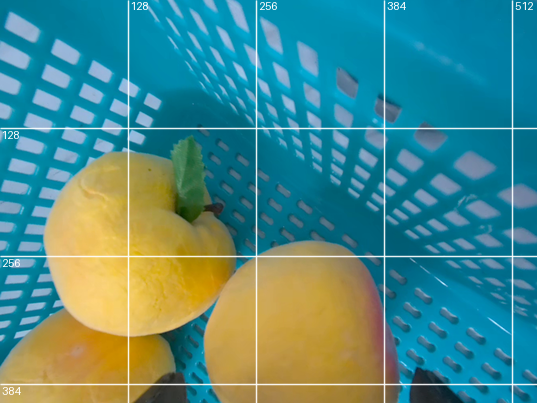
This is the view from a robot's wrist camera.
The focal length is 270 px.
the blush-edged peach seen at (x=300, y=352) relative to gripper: 0.0 inches right, 0.7 inches up, 0.0 inches back
